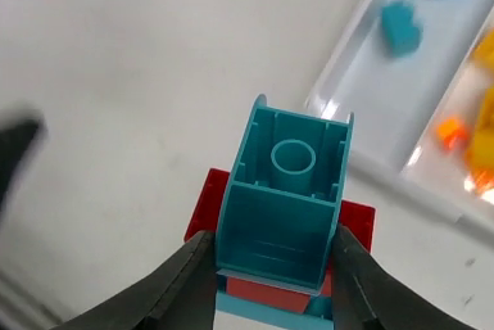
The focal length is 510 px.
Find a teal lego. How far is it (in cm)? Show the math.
Pixel: (285, 186)
Opposite edges: (264, 280), (301, 114)
Size in pixels = √((301 - 264)² + (280 - 114)²) = 170 px
Real size ≈ 5.2 cm
Distance from the camera = focal length × real size / size in pixels = 510 × 5.2 / 170 = 15.6 cm
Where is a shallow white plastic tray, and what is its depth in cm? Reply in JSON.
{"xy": [394, 96], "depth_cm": 38.5}
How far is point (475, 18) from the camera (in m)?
0.379
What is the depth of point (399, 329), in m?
0.076
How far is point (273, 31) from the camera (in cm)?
42.7
